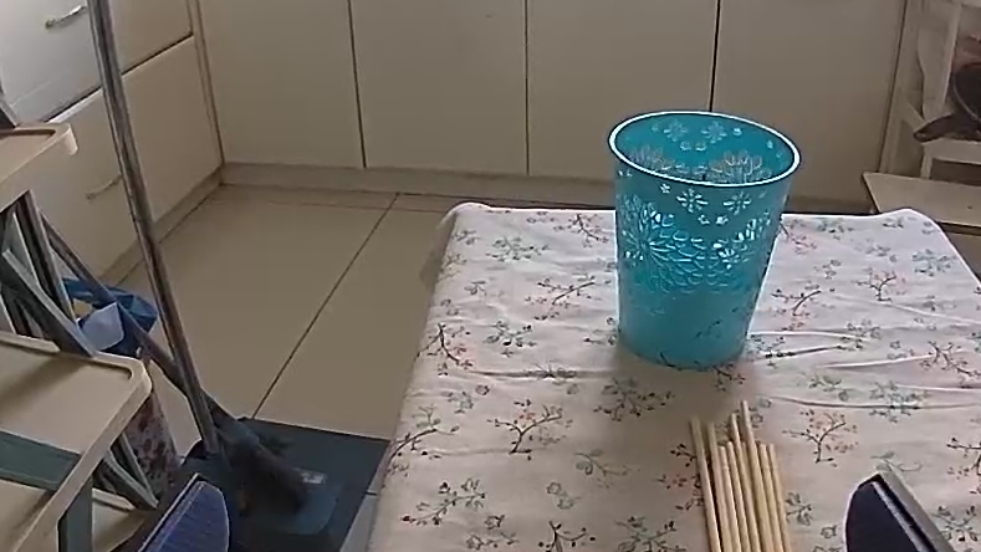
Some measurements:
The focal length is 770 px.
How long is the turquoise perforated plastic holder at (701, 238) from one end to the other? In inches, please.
Estimated 7.8 inches.
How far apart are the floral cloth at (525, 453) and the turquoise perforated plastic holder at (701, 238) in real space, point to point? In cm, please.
Just about 18.2 centimetres.
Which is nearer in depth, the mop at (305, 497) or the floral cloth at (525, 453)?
The floral cloth is closer to the camera.
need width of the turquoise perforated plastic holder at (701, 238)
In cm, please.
Just about 11.4 centimetres.
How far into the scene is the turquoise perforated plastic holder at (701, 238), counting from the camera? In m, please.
Around 0.497 metres.
